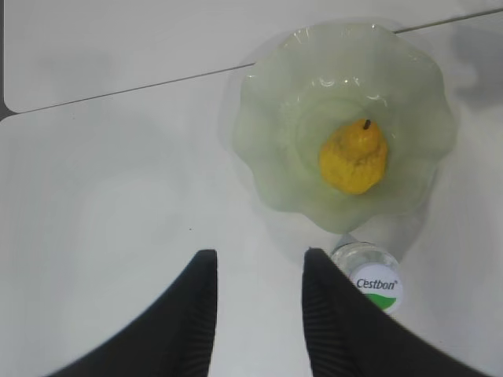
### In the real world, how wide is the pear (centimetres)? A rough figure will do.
7 cm

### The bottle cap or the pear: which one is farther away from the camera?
The pear

